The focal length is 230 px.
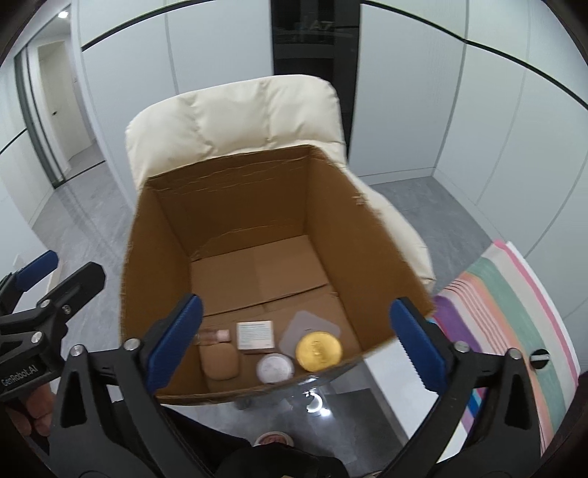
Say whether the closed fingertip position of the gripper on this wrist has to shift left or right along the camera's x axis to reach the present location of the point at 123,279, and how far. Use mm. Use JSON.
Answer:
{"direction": "left", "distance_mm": 172}

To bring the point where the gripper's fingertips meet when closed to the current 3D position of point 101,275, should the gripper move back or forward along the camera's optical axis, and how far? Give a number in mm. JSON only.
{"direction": "back", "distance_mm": 32}

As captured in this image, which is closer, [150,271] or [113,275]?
[150,271]

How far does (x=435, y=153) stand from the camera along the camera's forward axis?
4.134ft

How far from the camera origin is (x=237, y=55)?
624mm

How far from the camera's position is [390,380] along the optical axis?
257 millimetres

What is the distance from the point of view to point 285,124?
0.48 meters

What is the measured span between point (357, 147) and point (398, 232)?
2.846 ft

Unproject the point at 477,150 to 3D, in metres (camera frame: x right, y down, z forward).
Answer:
(1.087, -0.478, 0.946)

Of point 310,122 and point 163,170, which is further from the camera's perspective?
point 310,122

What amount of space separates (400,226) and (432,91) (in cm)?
111.4

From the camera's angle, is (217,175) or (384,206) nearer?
(217,175)

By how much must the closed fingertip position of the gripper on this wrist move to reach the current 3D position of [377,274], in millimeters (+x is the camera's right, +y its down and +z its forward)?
(97, 14, 120)

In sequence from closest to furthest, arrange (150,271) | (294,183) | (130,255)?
(130,255) → (150,271) → (294,183)

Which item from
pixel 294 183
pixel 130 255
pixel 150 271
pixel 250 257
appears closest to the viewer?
pixel 130 255

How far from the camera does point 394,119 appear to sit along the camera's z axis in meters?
1.00

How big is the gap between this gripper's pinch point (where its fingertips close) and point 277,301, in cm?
28.0

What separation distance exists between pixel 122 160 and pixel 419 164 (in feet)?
5.52

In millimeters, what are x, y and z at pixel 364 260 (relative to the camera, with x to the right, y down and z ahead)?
(89, 37, 276)

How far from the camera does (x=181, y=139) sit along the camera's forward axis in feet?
1.38

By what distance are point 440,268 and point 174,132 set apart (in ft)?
3.75

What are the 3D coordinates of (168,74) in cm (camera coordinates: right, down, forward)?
(-46.3, -57.5, 58.4)

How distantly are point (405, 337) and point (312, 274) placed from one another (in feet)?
1.13

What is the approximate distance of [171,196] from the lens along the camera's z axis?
1.064 feet

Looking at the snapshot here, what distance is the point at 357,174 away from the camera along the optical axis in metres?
1.23

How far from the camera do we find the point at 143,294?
0.21m

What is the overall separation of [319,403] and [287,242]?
0.54 m
